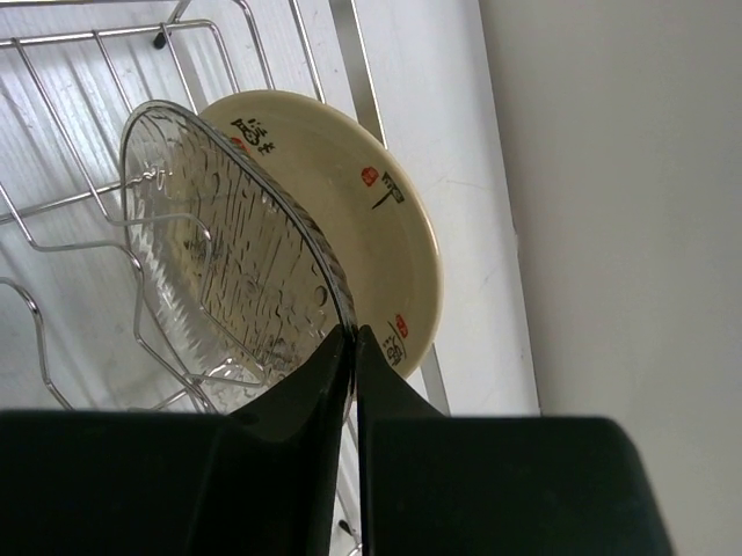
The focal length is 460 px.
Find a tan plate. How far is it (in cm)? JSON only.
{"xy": [349, 197], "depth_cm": 19.0}
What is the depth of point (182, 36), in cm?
24.3
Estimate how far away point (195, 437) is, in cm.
3.2
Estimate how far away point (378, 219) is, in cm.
18.6
